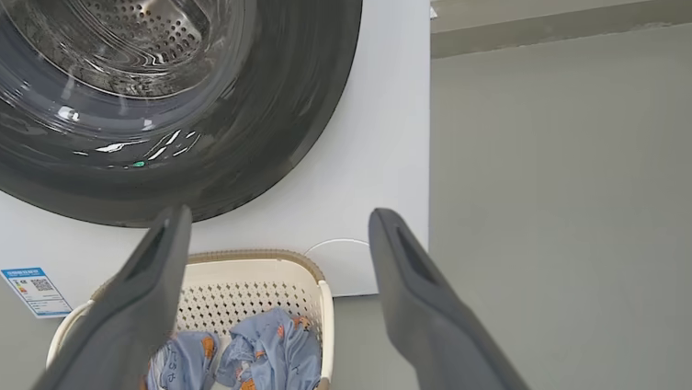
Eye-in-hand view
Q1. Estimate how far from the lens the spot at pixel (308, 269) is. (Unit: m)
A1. 0.511 metres

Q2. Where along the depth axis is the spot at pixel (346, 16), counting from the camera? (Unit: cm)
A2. 32.8 centimetres

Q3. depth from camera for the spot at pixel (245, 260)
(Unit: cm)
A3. 53.8 centimetres

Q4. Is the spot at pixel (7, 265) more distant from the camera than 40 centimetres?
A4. Yes

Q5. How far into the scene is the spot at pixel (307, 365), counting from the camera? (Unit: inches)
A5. 18.8 inches

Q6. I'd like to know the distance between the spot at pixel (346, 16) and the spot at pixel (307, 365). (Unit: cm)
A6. 33.9 centimetres

